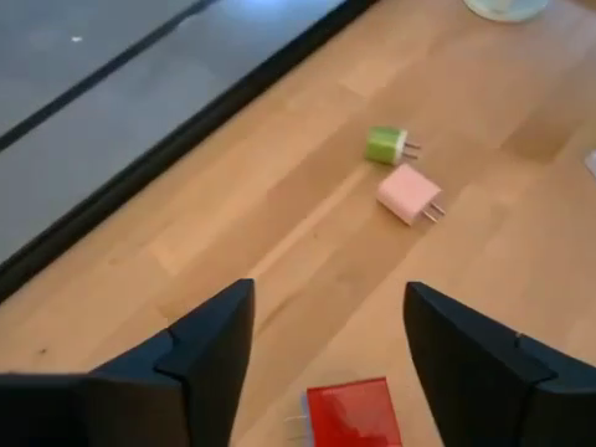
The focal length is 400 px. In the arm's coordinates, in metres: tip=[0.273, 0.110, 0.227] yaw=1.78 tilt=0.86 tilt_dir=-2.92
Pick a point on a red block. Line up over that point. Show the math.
Red block: at (352, 409)
Going straight down, the gripper lands at: (312, 389)
Offset right in the image ≈ 0.026 m
Offset up in the image ≈ -0.013 m
Image right, in the arm's axes = (cos(yaw), sin(yaw)) = (cos(1.78), sin(1.78)) = (-0.208, 0.978)
Image up, in the arm's axes = (-sin(yaw), cos(yaw)) = (-0.978, -0.208)
Move = offset right × image right + offset up × image up = 0.026 × (-0.208, 0.978) + (-0.013) × (-0.978, -0.208) = (0.007, 0.028) m
Goal = tip + move = (0.273, 0.110) + (0.007, 0.028) = (0.280, 0.138) m
Length of the move = √(0.007² + 0.028²) = 0.029 m
Lined up before moving (within 0.02 m)? 0.029 ≥ 0.02, so no
